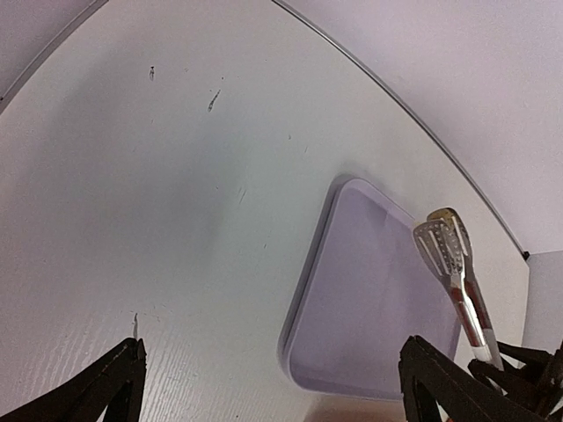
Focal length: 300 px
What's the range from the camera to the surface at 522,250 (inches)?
around 27.3 inches
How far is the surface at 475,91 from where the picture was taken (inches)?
around 14.3 inches
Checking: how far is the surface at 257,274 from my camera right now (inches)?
around 9.7 inches
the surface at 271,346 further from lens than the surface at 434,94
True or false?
false
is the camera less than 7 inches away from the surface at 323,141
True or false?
false
